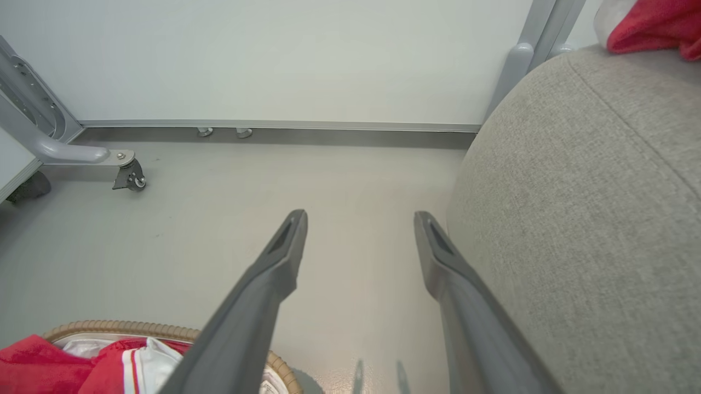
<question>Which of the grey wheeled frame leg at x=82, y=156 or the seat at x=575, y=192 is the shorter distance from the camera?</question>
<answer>The seat</answer>
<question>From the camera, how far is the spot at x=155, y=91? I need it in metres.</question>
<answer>About 0.524 m</answer>
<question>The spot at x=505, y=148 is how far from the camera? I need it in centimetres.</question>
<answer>About 23.3 cm</answer>
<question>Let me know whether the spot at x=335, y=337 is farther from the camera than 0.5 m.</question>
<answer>No</answer>
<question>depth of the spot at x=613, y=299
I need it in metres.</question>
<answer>About 0.126 m</answer>
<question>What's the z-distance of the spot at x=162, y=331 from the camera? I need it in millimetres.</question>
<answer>About 261 mm</answer>
